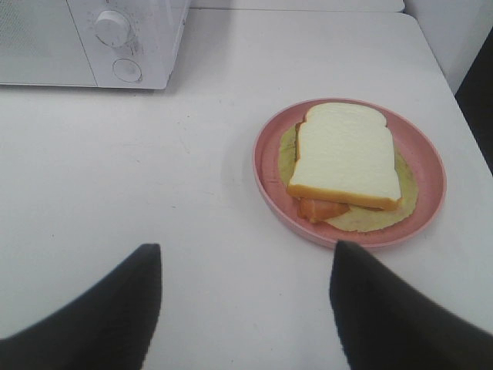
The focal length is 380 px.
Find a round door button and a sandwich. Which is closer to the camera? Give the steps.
Round door button: pixel (112, 26), depth ≈ 43.4 cm
Sandwich: pixel (351, 183), depth ≈ 37.9 cm
Comparison: 37.9 < 43.4
Closer to the camera: sandwich
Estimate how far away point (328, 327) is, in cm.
34.4
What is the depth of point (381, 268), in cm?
9.9
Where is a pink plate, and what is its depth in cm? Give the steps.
Pixel: (420, 154)
Opposite edges: (254, 173), (444, 173)
Size in pixels = 444 − 254 = 190 px
True size ≈ 20.3 cm
Distance from the camera = focal length × true size ÷ size in pixels = 380 × 20.3 ÷ 190 = 40.6 cm
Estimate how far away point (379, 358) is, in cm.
8.7
